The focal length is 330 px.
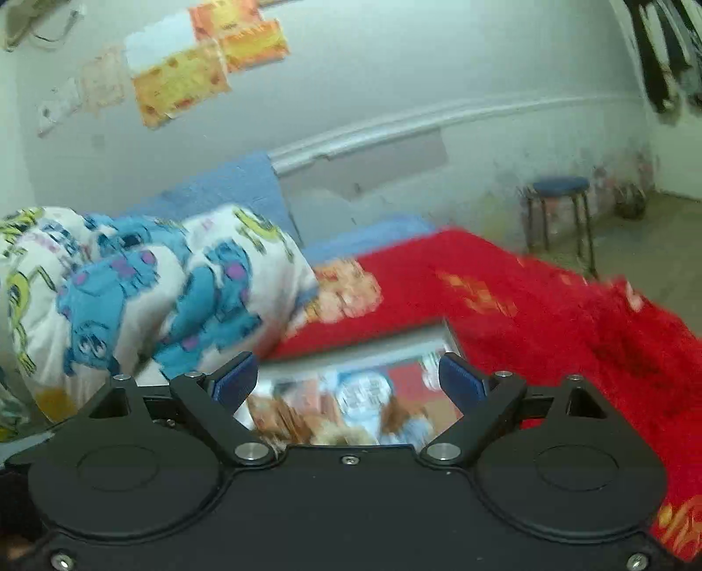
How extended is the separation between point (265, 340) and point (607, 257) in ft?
5.37

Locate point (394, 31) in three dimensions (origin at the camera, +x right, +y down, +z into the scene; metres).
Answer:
(0.187, -1.028, 1.085)

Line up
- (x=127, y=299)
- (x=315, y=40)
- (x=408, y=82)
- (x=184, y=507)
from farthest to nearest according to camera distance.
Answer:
1. (x=408, y=82)
2. (x=315, y=40)
3. (x=127, y=299)
4. (x=184, y=507)

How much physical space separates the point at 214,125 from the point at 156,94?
29.9 centimetres

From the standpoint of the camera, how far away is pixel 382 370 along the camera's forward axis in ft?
1.43

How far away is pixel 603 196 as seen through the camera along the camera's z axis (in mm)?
1562

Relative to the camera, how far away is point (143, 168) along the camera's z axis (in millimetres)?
1049

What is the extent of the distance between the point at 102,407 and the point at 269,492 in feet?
0.19

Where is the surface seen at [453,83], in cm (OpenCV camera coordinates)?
(45.7, -84.6, 120.5)

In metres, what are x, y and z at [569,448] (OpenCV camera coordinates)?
(0.044, 0.035, 0.048)

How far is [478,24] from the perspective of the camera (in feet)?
3.69

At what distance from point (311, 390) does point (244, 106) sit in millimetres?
1078

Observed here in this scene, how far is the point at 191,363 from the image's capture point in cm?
47.3

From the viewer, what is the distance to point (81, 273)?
454 millimetres

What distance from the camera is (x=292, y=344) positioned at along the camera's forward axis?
1.907 ft

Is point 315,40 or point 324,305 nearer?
point 324,305

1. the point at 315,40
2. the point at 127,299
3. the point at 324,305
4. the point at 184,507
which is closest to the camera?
the point at 184,507

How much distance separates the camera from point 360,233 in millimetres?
1093

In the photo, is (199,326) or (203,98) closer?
(199,326)

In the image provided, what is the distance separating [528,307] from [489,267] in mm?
179

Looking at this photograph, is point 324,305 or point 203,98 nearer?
point 324,305

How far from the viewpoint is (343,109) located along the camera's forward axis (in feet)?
3.79

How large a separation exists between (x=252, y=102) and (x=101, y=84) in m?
0.70
